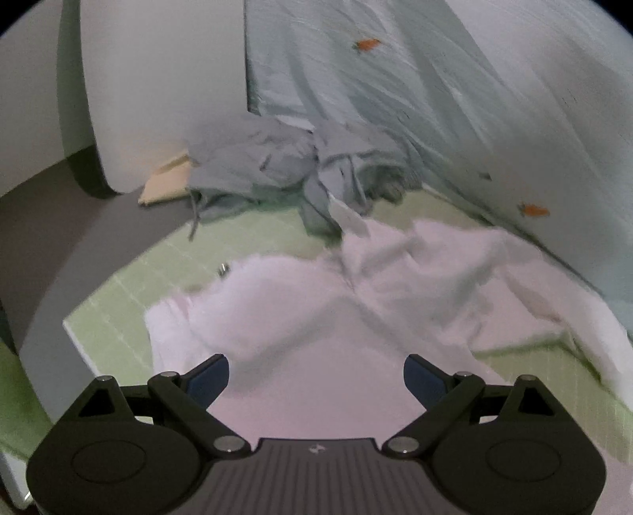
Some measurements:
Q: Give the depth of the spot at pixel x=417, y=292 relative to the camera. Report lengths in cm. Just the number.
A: 35.0
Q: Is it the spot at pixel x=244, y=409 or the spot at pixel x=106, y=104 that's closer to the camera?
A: spot at pixel x=244, y=409
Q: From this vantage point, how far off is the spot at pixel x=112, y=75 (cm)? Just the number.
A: 32.5
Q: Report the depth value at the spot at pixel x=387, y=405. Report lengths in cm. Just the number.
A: 28.1
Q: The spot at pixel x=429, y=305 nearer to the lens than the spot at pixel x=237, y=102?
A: yes
